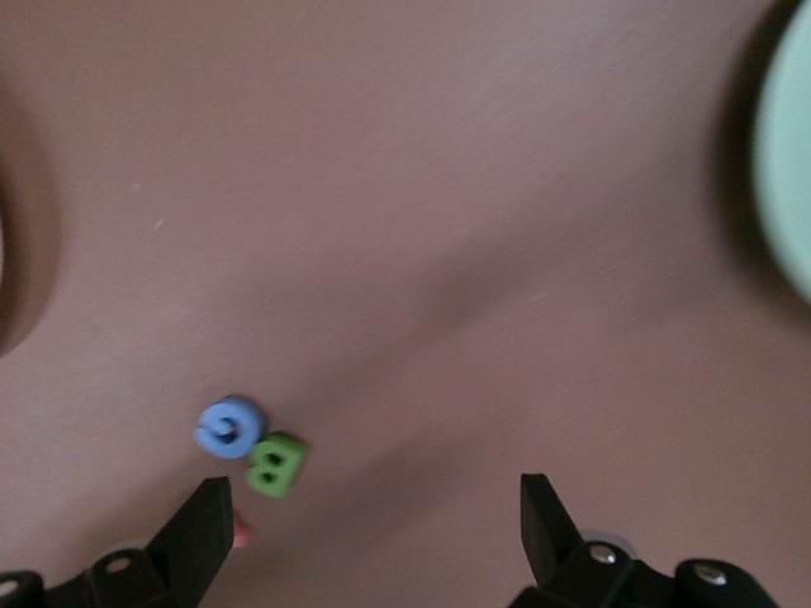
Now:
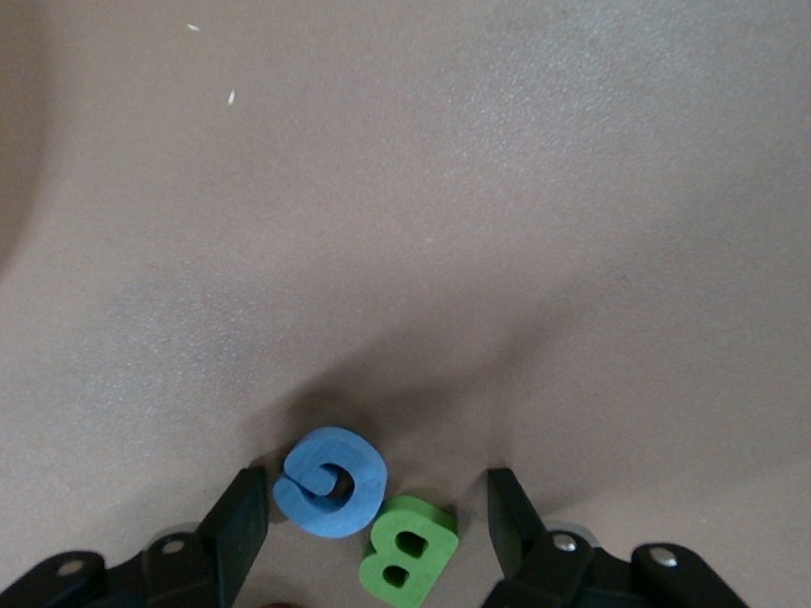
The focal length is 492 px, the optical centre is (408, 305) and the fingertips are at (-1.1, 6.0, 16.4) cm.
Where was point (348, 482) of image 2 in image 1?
[237, 427]
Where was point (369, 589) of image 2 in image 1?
[252, 487]
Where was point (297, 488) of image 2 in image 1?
[208, 433]
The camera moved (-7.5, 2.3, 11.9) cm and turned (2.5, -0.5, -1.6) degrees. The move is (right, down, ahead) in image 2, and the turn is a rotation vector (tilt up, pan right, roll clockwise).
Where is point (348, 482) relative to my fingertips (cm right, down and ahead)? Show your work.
Same point in image 1: (237, 427)
Lens distortion: small
With the camera's turn undone = (237, 427) rotated by (-2.5, 0.5, 1.6) degrees = (236, 445)
Shift in x = 236 - 348 = -112 px
Pixels from centre = 236 - 408 = -172 px
Depth = (focal length × move right - pixels from centre × move ahead) / shift = (492 × (-7.5) - (-172) × 11.9) / (-112) = (-3690 - (-2046.8)) / (-112) = -1643.2 / (-112) = 14.7 cm
Right of the camera = (x - centre x) × depth / focal length = (348 - 408) × 14.7 / 492 = -1.8 cm
Down from the camera = (y - centre y) × depth / focal length = (482 - 305) × 14.7 / 492 = 5.3 cm
From the fingertips = (right, down, depth) - fingertips = (-1.8, 5.3, 14.7) - (-1.1, 6.0, 16.4) = (-0.7, -0.7, -1.7) cm
Would closing now pinch that exact spot? yes
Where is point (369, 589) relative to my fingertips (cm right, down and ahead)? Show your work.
Same point in image 1: (252, 487)
Lens distortion: small
With the camera's turn undone = (252, 487) rotated by (-2.5, 0.5, 1.6) degrees = (249, 507)
Shift in x = 249 - 369 = -120 px
Pixels from centre = 249 - 408 = -159 px
Depth = (focal length × move right - pixels from centre × move ahead) / shift = (492 × (-7.5) - (-159) × 11.9) / (-120) = (-3690 - (-1892.1)) / (-120) = -1797.9 / (-120) = 15.0 cm
Right of the camera = (x - centre x) × depth / focal length = (369 - 408) × 15.0 / 492 = -1.2 cm
Down from the camera = (y - centre y) × depth / focal length = (589 - 305) × 15.0 / 492 = 8.7 cm
From the fingertips = (right, down, depth) - fingertips = (-1.2, 8.7, 15.0) - (-1.1, 6.0, 16.4) = (-0.1, 2.7, -1.4) cm
Would closing now pinch that exact spot? no
